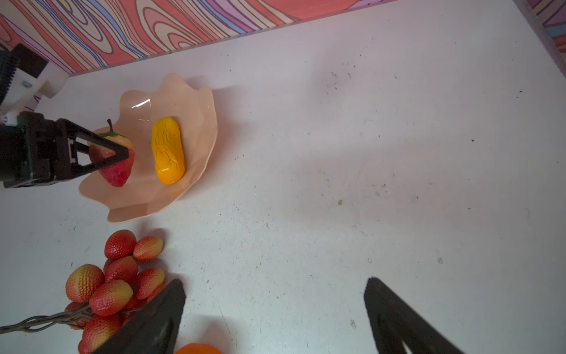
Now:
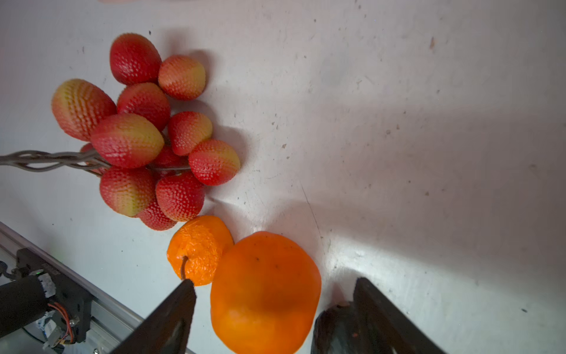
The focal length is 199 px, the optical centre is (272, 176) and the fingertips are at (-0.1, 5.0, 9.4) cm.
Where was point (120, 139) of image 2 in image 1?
[109, 298]
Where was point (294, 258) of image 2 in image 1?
out of view
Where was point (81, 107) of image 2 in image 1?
[86, 282]
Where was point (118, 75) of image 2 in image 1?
[108, 255]
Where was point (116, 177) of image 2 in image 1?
[98, 323]
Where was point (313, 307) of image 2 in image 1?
out of view
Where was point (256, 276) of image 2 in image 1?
out of view
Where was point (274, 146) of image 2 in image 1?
[202, 282]
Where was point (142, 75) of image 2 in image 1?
[123, 252]
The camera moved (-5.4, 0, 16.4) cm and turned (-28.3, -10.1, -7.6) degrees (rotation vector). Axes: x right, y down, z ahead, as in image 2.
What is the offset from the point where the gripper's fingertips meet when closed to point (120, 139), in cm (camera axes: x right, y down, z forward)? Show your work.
In image 1: (109, 298)
Lens distortion: small
Corrected for the turn = (109, 298) rotated by (28.3, 10.1, 7.6) degrees = (170, 166)
Parallax in x = 170 - 120 = 50 px
Pixels from centre = 170 - 272 = -102 px
Depth = (focal length * move right - pixels from centre * move ahead) / parallax = (199 * (-5.4) - (-102) * 16.4) / 50 = (-1074.6 - (-1672.8)) / 50 = 598.2 / 50 = 12.0 cm
Right of the camera = (x - centre x) * depth / focal length = (120 - 272) * 12.0 / 199 = -9.2 cm
Down from the camera = (y - centre y) * depth / focal length = (139 - 176) * 12.0 / 199 = -2.2 cm
Offset = (right, down, depth) - fingertips = (-9.2, -2.2, 12.0) - (-0.1, 5.0, 9.4) = (-9.1, -7.2, 2.6) cm
Is that point where the fingertips would close? no
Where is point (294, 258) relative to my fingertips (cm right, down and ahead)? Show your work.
In image 1: out of view, so can't triangulate
Depth: about 12.9 cm
Right of the camera: about 1.4 cm
Down from the camera: about 5.0 cm
Offset = (right, down, depth) - fingertips = (1.4, 5.0, 12.9) - (-0.1, 5.0, 9.4) = (1.5, 0.0, 3.5) cm
Is that point where the fingertips would close? no
